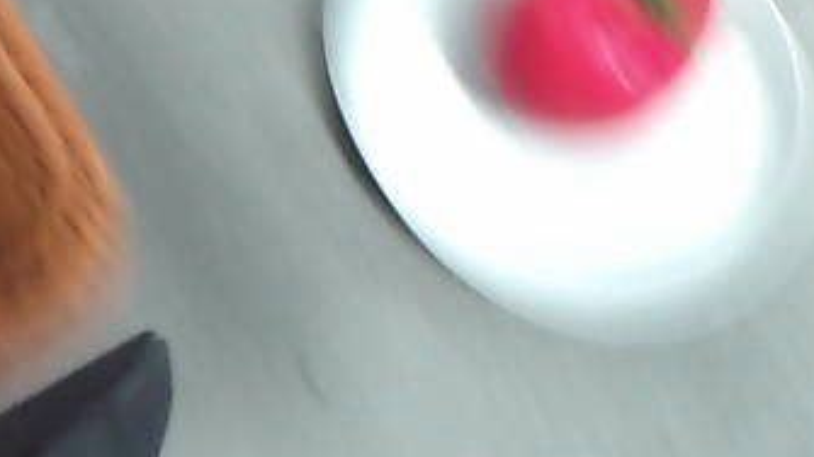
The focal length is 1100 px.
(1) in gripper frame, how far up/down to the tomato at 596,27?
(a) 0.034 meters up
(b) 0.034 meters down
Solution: b
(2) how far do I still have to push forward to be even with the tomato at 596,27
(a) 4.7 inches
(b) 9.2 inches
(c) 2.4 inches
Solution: b
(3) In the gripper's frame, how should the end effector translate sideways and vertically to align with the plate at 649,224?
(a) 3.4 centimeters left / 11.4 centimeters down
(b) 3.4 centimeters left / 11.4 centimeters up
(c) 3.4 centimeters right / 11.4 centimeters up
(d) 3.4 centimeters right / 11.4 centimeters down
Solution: d
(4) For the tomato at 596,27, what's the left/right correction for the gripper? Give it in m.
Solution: 0.013 meters right
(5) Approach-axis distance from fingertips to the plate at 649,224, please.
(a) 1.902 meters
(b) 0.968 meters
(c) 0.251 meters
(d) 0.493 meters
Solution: c
